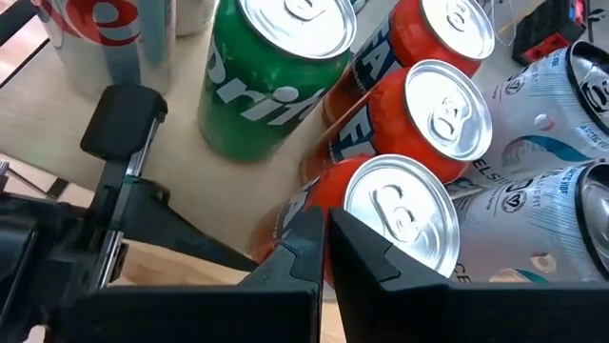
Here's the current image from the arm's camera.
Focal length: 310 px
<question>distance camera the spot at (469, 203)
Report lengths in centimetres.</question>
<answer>15.1 cm.</answer>
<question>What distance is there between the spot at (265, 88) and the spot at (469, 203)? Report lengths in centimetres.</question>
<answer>11.2 cm.</answer>
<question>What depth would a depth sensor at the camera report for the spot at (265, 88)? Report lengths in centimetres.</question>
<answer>13.5 cm.</answer>
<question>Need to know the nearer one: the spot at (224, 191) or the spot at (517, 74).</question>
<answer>The spot at (517, 74).</answer>
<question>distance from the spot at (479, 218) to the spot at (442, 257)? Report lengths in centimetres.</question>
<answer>3.7 cm.</answer>
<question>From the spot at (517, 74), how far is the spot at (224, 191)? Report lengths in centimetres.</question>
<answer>18.7 cm.</answer>
